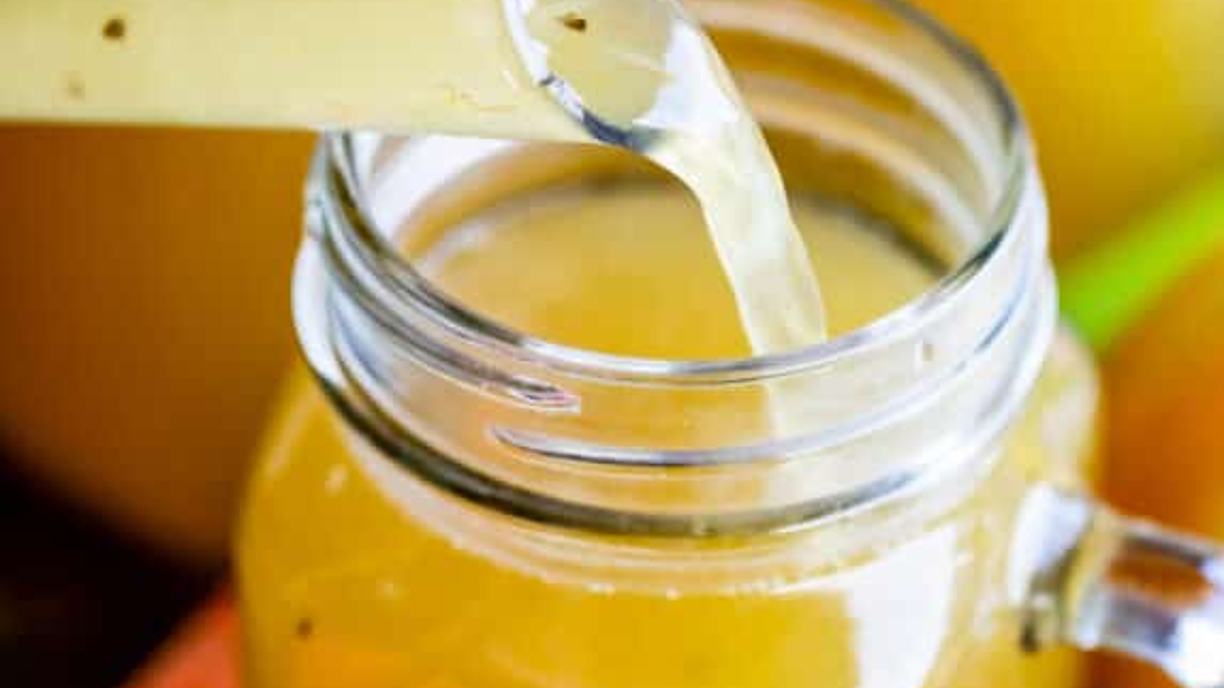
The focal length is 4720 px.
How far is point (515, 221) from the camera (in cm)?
50.9
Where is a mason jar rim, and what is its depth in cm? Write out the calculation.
Pixel: (727, 368)
Edges: (381, 278), (1028, 144)
Size in pixels = √((1028 − 381)² + (278 − 144)²) = 661 px
Physical size ≈ 6.4 cm
Depth = focal length × physical size ÷ size in pixels = 4720 × 6.4 ÷ 661 = 45.7 cm
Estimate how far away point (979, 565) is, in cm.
47.3
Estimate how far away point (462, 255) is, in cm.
50.2
